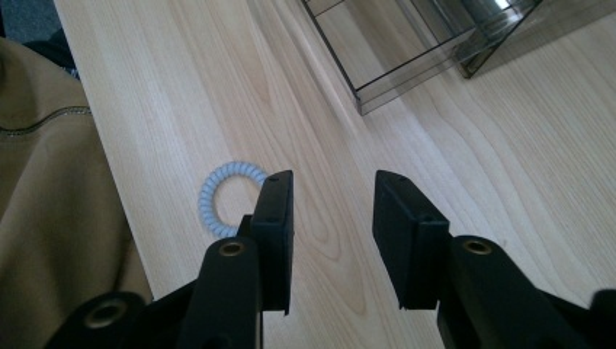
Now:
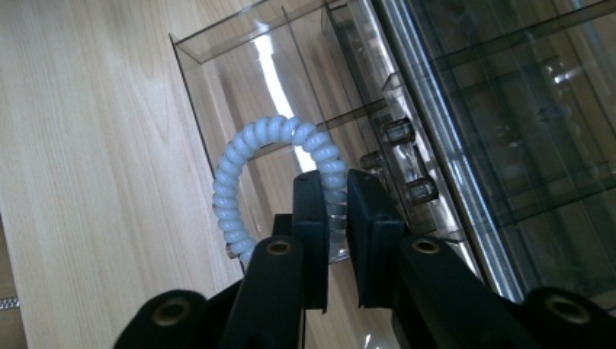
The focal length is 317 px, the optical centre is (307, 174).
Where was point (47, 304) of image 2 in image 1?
[108, 90]
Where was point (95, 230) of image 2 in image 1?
[147, 27]
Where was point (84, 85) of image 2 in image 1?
out of view
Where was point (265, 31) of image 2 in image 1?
out of view
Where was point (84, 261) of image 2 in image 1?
[139, 52]
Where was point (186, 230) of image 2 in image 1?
[229, 17]
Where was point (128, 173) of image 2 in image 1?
out of view
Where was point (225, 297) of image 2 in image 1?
on the gripper
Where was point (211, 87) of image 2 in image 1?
out of view
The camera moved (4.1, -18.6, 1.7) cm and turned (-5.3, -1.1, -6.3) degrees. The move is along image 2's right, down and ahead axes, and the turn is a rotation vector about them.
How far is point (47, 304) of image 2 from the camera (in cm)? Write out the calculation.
Match in image 1: (108, 90)
Lens distortion: small
Without the rotation = (108, 90) rotated by (5.3, 1.1, 6.3) degrees = (122, 37)
Shift in y = 37 - 304 = -267 px
Pixels from centre = 37 - 174 = -137 px
Depth = (focal length * move down - pixels from centre * move ahead) / shift = (317 * (-18.6) - (-137) * 1.7) / (-267) = (-5896.2 - (-232.9)) / (-267) = -5663.3 / (-267) = 21.2 cm
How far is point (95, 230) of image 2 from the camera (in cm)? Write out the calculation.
Match in image 1: (147, 27)
Lens distortion: small
Without the rotation = (147, 27) rotated by (5.3, 1.1, 6.3) degrees = (166, -26)
Shift in y = -26 - 230 = -256 px
Pixels from centre = -26 - 174 = -200 px
Depth = (focal length * move down - pixels from centre * move ahead) / shift = (317 * (-18.6) - (-200) * 1.7) / (-256) = (-5896.2 - (-340)) / (-256) = -5556.2 / (-256) = 21.7 cm
